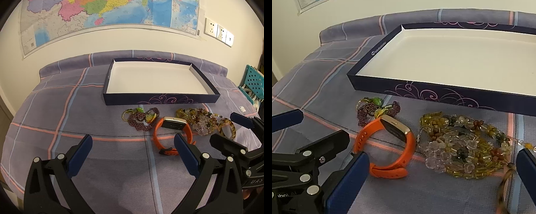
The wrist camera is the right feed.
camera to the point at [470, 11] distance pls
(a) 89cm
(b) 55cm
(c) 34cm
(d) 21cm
(c) 34cm
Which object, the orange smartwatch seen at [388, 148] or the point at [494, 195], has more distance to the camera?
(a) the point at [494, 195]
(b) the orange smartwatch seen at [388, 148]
(b) the orange smartwatch seen at [388, 148]
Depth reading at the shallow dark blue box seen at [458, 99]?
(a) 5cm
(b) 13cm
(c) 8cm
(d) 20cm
(d) 20cm
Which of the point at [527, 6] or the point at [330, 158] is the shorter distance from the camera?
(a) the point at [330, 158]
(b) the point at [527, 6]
(a) the point at [330, 158]
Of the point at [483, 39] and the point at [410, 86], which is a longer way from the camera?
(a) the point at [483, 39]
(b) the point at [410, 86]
(a) the point at [483, 39]
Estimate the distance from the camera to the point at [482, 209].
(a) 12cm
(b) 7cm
(a) 12cm
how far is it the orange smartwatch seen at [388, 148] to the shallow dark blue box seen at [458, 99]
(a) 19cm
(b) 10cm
(b) 10cm
